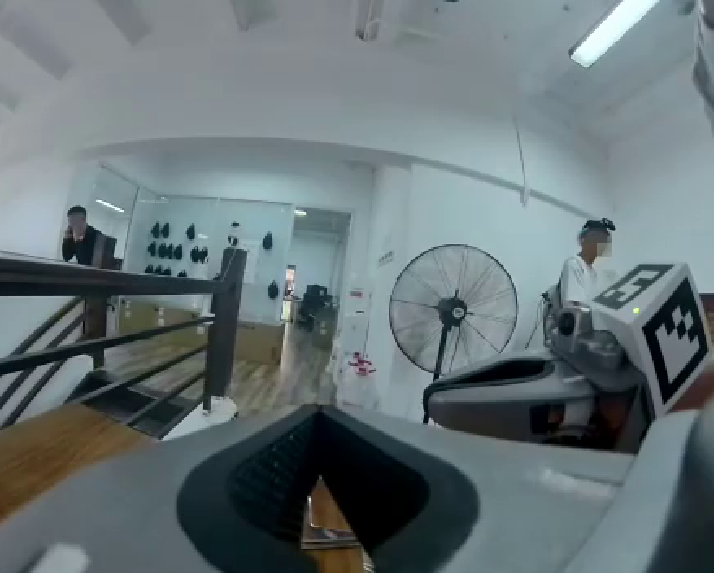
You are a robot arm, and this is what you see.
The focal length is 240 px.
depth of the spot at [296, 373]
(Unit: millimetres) 2862 mm from the camera.
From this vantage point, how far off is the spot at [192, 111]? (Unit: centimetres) Maybe 150.0 cm.
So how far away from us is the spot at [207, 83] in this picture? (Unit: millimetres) It's about 1521 mm away.
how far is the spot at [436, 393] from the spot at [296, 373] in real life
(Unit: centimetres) About 298.4 cm, straight-line.
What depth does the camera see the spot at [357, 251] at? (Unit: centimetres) The spot at [357, 251] sits about 348.1 cm away.
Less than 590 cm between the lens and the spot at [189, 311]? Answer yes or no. yes
